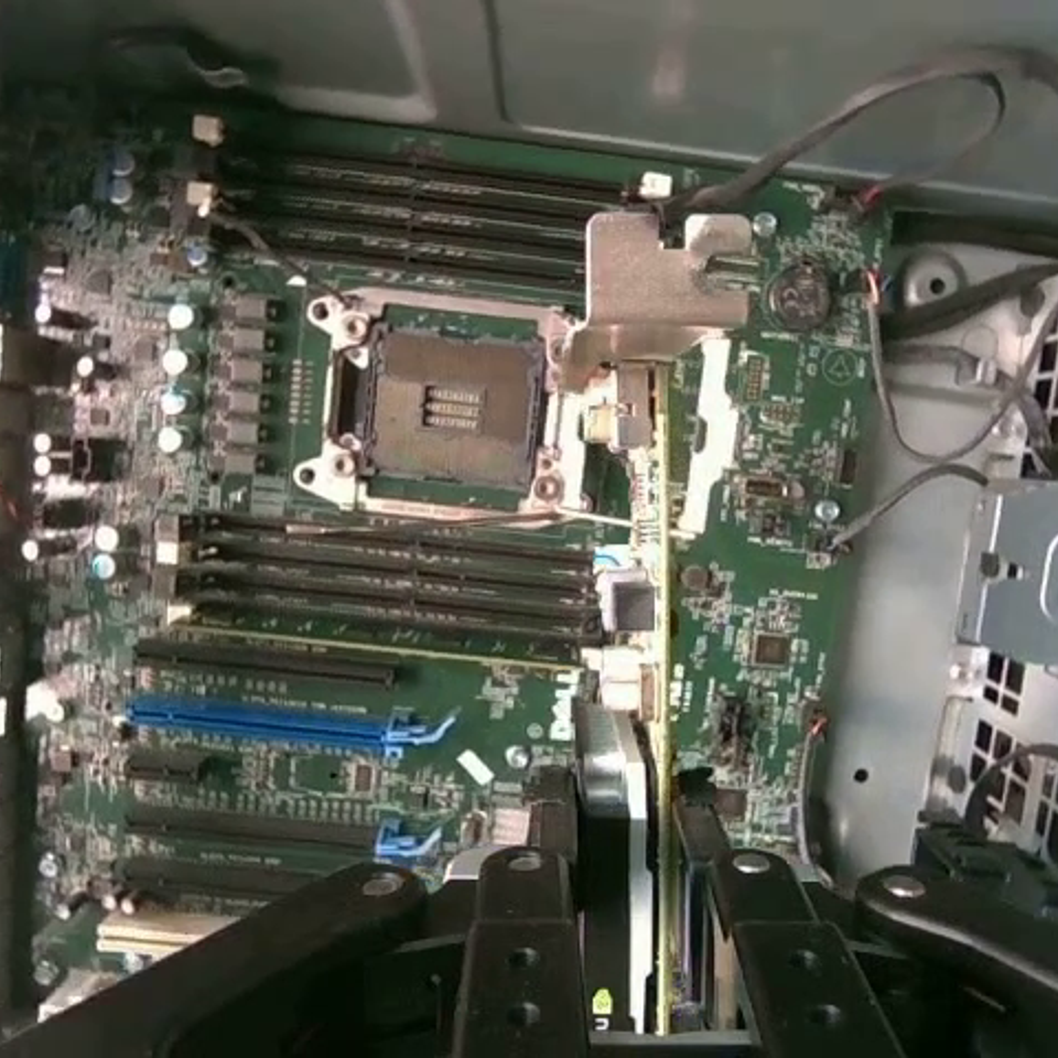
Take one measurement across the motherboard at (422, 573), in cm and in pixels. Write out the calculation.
Actual size ≈ 28.7 cm
Opposite edges: (23, 535), (842, 613)
Apparent size = √((842 − 23)² + (613 − 535)²) = 823 px
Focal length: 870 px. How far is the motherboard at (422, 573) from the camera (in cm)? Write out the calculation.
Depth = focal length × actual size / apparent size = 870 × 28.7 / 823 = 30.3 cm
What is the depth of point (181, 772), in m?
0.304
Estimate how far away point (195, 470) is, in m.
0.298
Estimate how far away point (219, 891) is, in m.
0.312
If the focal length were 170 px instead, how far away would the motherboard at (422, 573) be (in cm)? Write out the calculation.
Depth = focal length × actual size / apparent size = 170 × 28.7 / 823 = 5.9 cm
